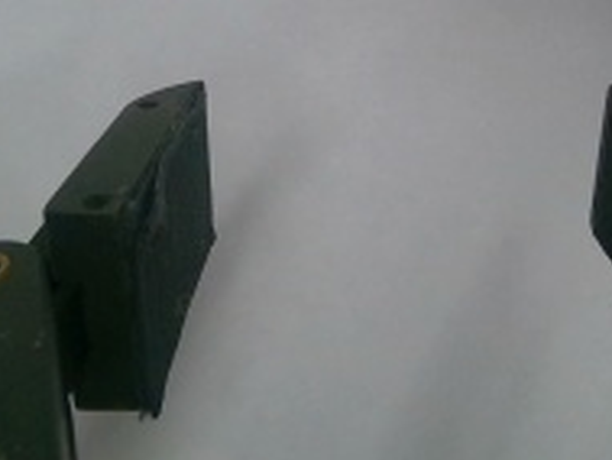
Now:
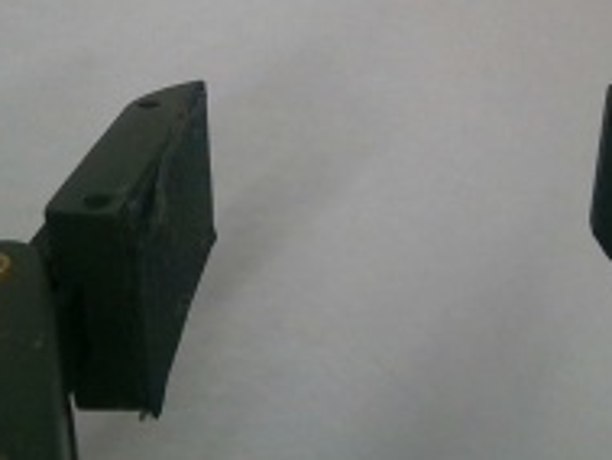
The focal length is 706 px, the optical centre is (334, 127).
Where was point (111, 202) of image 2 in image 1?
on the gripper
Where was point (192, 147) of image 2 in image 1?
on the gripper
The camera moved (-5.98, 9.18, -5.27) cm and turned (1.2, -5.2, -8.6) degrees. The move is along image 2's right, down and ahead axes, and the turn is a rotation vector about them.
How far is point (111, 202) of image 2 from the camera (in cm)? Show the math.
In image 1: it moves with the camera, so can't triangulate
Depth ≈ 7.0 cm
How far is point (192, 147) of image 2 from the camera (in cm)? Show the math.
In image 1: it moves with the camera, so can't triangulate
Depth ≈ 9.4 cm
